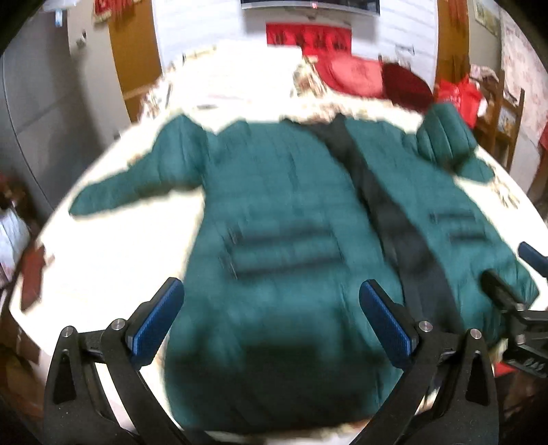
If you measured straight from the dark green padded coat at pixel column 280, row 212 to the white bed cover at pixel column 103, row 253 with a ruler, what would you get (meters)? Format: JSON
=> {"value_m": 0.268}
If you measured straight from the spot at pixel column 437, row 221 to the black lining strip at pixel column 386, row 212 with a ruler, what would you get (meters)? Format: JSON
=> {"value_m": 0.081}
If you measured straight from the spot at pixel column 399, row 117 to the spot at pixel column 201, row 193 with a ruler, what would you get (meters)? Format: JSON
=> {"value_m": 0.715}
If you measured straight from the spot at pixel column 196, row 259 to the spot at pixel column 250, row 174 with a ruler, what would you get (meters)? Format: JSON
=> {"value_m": 0.151}
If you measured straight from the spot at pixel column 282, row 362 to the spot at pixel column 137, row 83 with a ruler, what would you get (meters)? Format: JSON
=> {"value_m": 1.471}
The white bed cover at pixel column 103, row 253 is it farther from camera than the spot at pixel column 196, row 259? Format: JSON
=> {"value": true}
